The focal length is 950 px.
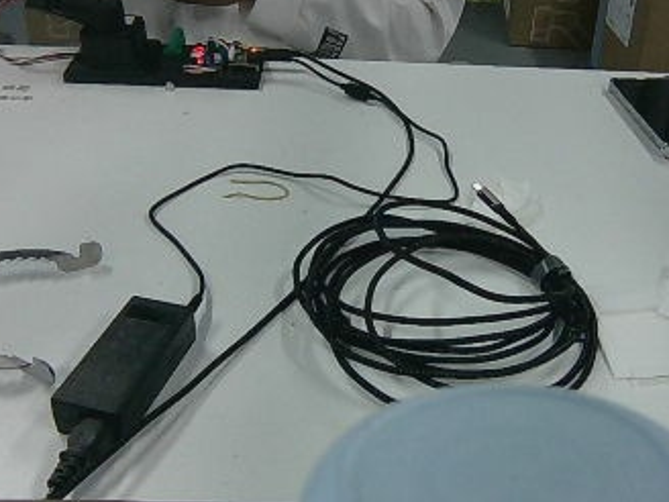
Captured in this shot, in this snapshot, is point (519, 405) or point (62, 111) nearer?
point (519, 405)

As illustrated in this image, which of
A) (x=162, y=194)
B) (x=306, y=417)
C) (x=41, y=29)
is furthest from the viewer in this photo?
(x=41, y=29)

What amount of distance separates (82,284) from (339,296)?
0.190 metres

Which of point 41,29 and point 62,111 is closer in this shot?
point 62,111

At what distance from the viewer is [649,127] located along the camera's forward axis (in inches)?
36.16

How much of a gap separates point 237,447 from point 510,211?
339mm

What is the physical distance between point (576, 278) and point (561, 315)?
2.29 inches

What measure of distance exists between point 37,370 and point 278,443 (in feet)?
0.550

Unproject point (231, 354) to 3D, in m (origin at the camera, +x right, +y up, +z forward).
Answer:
(-0.070, -0.070, 0.659)

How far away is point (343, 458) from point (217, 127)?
2.702 feet

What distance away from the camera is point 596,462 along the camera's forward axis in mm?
123

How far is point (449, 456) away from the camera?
12.6 cm

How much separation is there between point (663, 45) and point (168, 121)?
189.5 cm

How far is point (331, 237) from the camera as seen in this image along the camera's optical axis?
751mm

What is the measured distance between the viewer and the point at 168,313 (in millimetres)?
651

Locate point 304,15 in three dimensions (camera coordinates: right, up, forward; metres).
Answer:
(-0.036, 0.291, 1.178)

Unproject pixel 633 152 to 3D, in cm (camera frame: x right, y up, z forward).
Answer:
(28.8, 9.6, 89.5)

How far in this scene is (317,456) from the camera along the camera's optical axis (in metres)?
0.586

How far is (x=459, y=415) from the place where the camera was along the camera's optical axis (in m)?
0.135

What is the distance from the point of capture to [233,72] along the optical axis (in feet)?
3.294

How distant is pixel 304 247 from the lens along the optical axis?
73.6 centimetres

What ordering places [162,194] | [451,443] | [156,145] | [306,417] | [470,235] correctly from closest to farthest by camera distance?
[451,443] → [306,417] → [470,235] → [162,194] → [156,145]

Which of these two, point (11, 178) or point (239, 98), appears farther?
point (239, 98)
